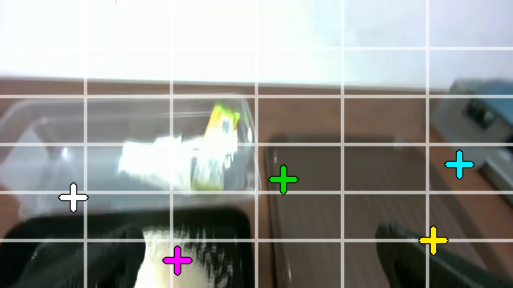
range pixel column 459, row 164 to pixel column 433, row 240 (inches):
8
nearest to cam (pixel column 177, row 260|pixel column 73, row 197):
pixel column 177, row 260
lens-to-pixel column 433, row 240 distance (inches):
15
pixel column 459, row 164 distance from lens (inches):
19
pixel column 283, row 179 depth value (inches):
17
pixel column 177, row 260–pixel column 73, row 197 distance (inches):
7
